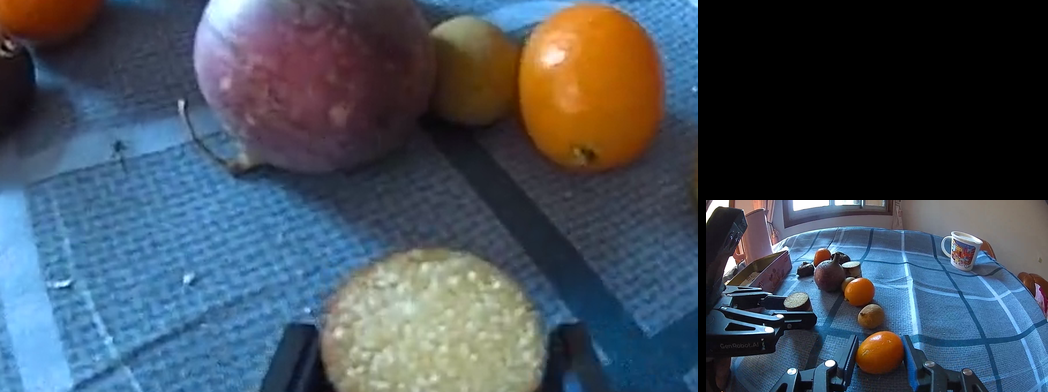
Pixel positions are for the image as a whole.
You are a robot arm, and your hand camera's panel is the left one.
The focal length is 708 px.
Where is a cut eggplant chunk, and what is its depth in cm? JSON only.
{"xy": [432, 369], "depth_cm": 10.0}
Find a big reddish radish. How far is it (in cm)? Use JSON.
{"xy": [318, 69], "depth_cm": 13.0}
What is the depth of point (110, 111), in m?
0.162
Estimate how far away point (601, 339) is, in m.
0.136
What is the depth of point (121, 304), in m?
0.129
